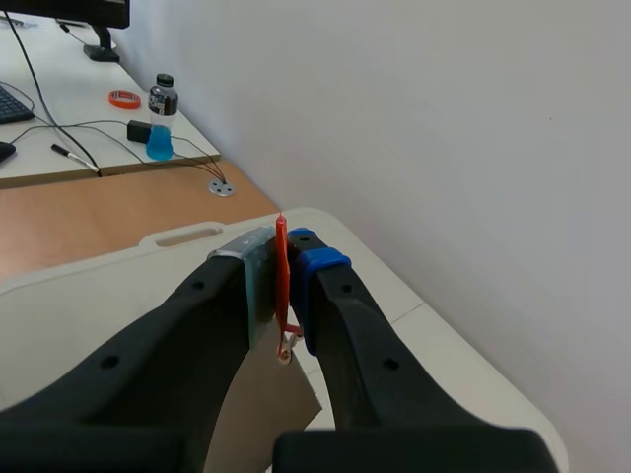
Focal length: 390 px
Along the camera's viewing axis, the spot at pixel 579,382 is 0.60 metres out.
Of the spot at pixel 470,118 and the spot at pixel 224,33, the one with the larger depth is the spot at pixel 224,33.
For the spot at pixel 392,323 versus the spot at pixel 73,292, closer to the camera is the spot at pixel 73,292.
